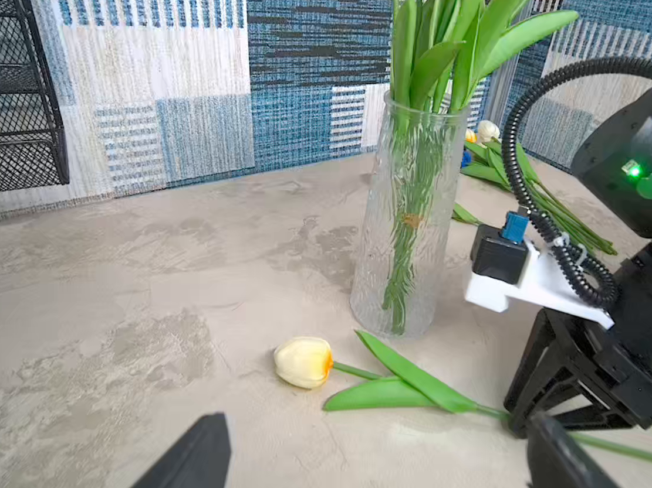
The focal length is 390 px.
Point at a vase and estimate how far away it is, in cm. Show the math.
Position in the image: (405, 226)
Edges: (365, 211), (449, 225)
Apparent span = √((449 - 365)² + (225 - 211)²) = 85 px
True span ≈ 7.0 cm
Depth = focal length × true span / apparent span = 390 × 7.0 / 85 = 32.1 cm
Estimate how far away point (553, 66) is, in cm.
80.6
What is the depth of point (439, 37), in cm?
28.3
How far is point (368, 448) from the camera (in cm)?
28.4
